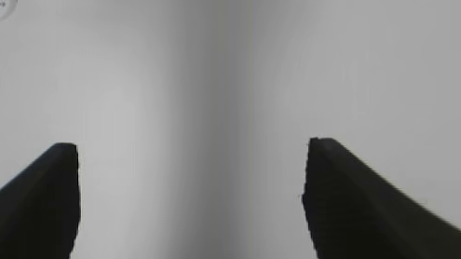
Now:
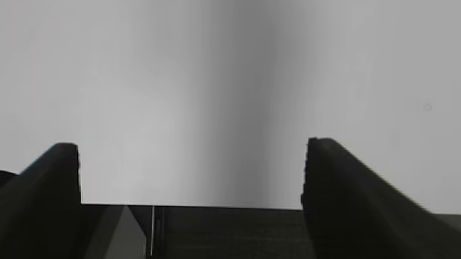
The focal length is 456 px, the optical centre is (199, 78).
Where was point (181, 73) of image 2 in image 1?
[151, 185]
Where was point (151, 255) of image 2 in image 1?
hidden
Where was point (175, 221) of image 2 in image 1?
hidden
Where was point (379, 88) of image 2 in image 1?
hidden
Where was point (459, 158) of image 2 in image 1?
out of view
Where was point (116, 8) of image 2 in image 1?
[71, 117]
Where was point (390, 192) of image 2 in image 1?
on the gripper
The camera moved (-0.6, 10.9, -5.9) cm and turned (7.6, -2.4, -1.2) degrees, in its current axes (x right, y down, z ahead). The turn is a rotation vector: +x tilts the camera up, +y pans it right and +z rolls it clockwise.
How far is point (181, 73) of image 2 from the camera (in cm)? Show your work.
Same point in image 1: (151, 185)
Lens distortion: small
With the camera's turn undone = (151, 185) rotated by (-7.6, 2.4, 1.2) degrees = (166, 250)
Shift in y = 250 − 73 = 177 px
Pixels from centre = 250 − 78 = 172 px
Depth = (focal length × move down − pixels from centre × move ahead) / shift = (456 × 10.9 − 172 × (-5.9)) / 177 = (4970.4 − (-1014.8)) / 177 = 5985.2 / 177 = 33.8 cm
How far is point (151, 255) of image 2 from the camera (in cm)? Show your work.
Same point in image 1: hidden, so can't triangulate
Estimated depth ≈ 99.5 cm
